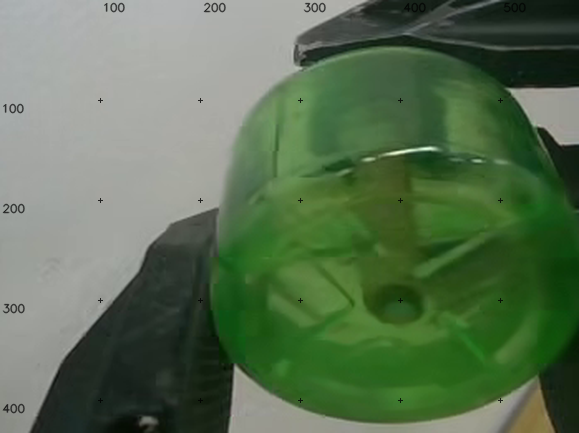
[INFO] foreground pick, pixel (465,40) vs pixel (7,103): Pixel (465,40)
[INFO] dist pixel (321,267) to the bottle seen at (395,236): 0.8 centimeters
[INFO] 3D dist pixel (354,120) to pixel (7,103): 13.9 centimeters
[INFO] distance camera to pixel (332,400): 7.7 centimeters
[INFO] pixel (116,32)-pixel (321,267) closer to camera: Pixel (321,267)
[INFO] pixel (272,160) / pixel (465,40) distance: 3.4 centimeters
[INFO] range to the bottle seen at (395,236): 6.5 centimeters
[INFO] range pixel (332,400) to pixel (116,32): 15.4 centimeters
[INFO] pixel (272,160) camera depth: 6.8 centimeters
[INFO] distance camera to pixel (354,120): 6.6 centimeters
